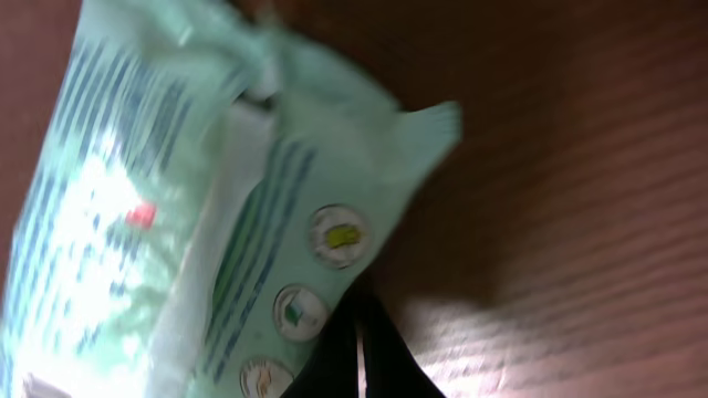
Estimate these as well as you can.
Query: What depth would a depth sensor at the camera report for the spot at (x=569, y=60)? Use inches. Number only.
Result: 3.3
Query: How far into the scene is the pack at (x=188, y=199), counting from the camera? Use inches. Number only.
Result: 3.3
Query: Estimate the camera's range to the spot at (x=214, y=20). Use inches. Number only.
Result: 3.3
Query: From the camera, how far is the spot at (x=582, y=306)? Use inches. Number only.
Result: 3.6
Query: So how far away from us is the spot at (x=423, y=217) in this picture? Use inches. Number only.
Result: 3.6
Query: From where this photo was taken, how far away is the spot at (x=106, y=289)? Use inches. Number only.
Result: 3.6
